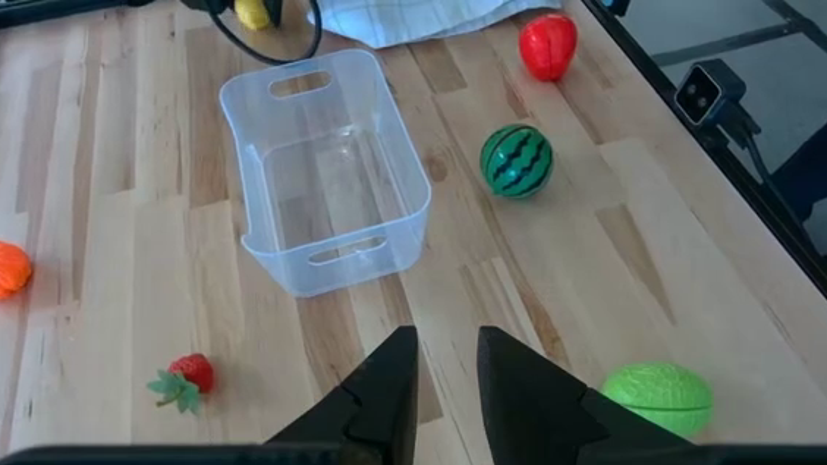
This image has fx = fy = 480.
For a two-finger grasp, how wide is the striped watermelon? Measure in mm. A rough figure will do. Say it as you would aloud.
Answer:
sixty millimetres
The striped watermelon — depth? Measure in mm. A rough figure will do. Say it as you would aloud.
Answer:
three hundred ninety-five millimetres
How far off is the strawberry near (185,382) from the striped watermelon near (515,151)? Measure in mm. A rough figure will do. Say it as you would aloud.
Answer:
three hundred eight millimetres
